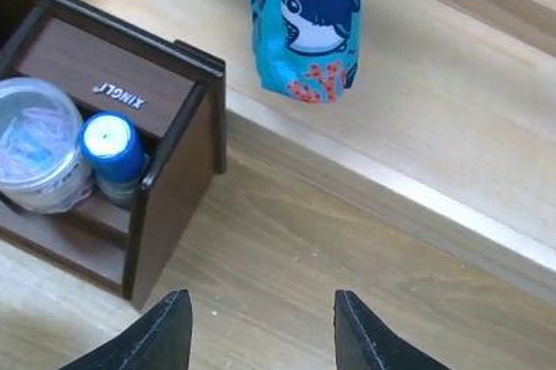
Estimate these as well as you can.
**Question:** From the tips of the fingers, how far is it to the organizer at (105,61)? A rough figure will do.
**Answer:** 22 cm

